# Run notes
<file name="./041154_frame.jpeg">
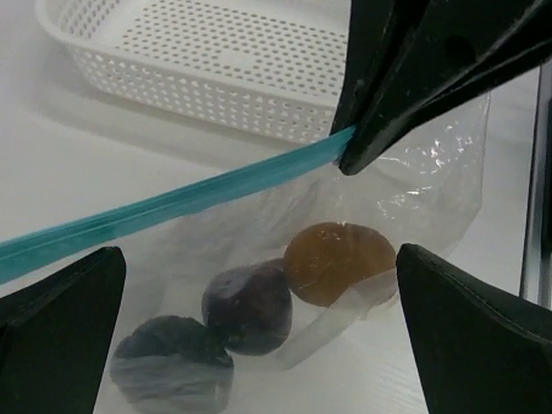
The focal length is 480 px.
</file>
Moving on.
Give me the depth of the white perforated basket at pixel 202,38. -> 21.0 in.
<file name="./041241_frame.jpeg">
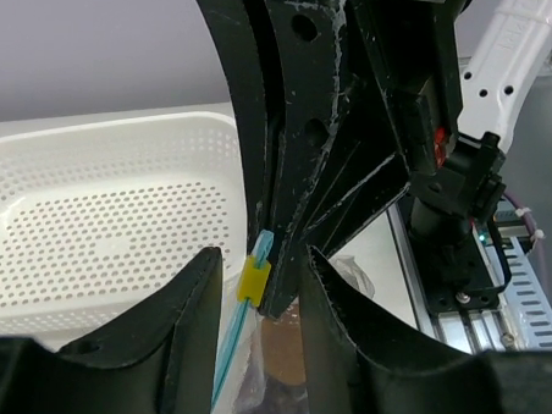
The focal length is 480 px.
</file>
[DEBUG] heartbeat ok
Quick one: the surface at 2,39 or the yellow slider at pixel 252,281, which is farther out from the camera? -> The surface at 2,39.
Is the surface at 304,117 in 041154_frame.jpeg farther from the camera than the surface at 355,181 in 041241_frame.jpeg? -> Yes.
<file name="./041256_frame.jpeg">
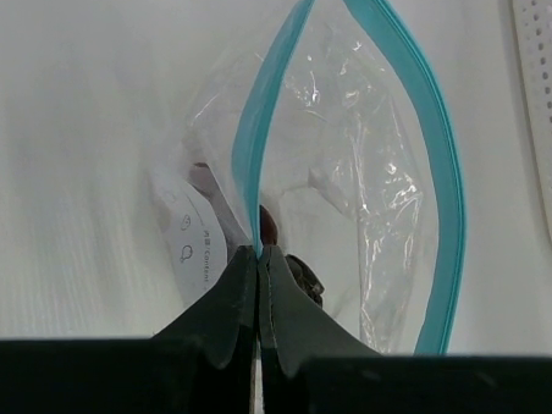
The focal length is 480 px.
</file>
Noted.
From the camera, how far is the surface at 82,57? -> 10.2 in.
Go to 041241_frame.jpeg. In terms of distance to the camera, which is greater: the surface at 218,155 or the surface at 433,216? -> The surface at 218,155.
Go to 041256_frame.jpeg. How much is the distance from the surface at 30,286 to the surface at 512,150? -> 14.2 in.
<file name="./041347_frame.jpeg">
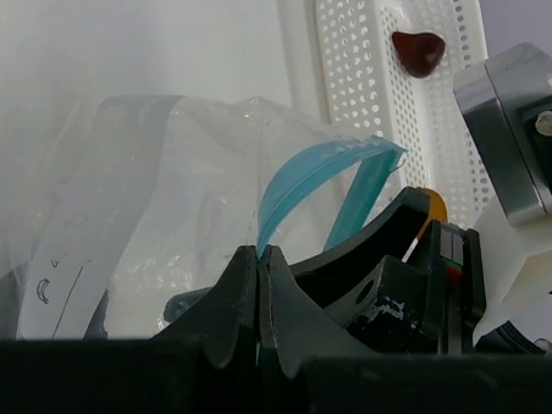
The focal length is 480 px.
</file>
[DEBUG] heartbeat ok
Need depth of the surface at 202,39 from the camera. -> 14.7 in.
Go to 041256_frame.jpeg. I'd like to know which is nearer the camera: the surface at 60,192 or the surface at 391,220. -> The surface at 60,192.
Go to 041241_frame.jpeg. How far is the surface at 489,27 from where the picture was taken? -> 15.9 in.
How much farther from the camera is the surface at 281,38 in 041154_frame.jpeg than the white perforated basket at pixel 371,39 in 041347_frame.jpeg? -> 5.1 in.
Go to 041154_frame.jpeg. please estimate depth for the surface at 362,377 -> 13.7 in.
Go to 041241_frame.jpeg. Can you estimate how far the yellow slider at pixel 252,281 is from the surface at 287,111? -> 2.3 in.
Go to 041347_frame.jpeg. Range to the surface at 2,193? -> 10.4 in.
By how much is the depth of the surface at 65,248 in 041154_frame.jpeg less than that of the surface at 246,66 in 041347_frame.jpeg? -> 11.1 in.
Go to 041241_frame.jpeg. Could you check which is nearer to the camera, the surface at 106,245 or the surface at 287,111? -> The surface at 287,111.
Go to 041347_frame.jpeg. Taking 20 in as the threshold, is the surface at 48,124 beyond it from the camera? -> No.
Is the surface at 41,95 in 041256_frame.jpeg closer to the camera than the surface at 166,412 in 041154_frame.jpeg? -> Yes.
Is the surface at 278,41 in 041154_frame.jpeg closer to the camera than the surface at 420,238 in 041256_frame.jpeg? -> No.
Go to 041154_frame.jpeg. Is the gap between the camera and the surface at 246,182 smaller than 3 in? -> No.
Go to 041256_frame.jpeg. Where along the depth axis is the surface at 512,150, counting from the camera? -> 15.4 in.
